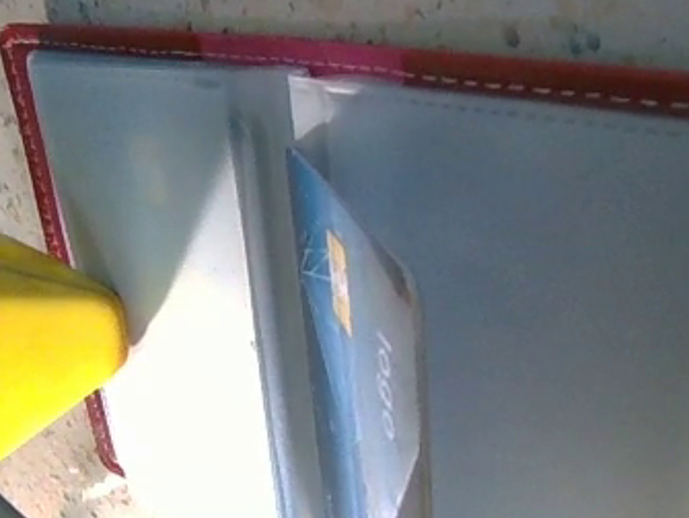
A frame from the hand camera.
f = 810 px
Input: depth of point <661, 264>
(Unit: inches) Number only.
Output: 3.1
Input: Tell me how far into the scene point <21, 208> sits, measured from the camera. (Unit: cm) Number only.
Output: 19.8
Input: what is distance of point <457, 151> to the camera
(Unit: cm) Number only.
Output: 9.3
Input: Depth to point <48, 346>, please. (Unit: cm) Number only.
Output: 14.0
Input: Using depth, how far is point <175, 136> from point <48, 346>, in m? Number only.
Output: 0.044
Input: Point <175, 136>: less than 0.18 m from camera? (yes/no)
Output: Yes
